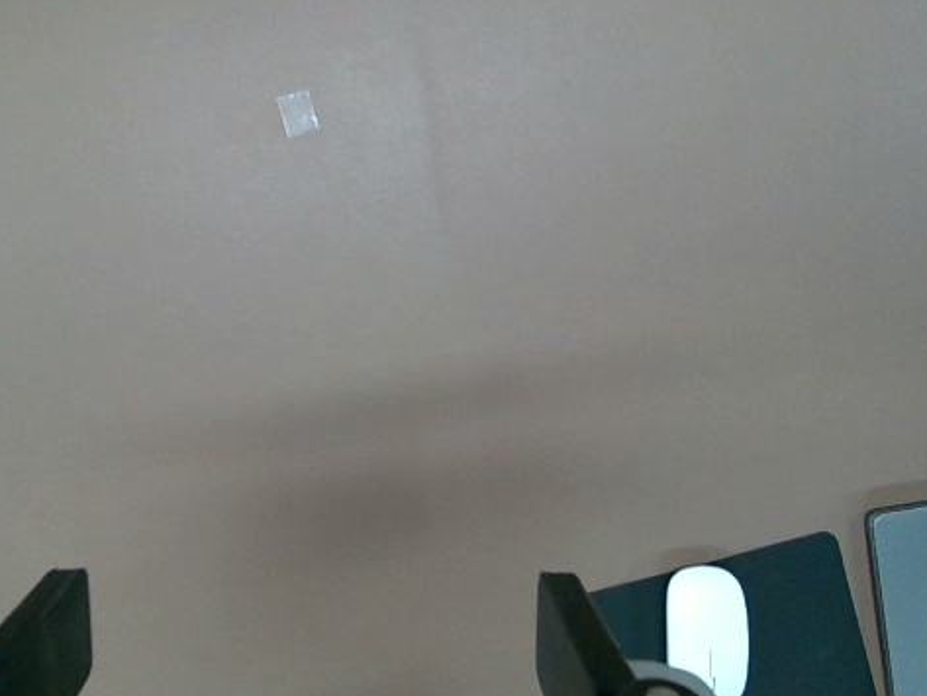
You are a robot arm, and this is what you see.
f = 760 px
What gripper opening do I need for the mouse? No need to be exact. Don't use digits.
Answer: six centimetres
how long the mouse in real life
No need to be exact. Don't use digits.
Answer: nine centimetres
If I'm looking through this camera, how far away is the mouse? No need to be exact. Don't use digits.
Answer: fifty-six centimetres
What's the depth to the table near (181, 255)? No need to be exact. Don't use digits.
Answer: fifty-seven centimetres
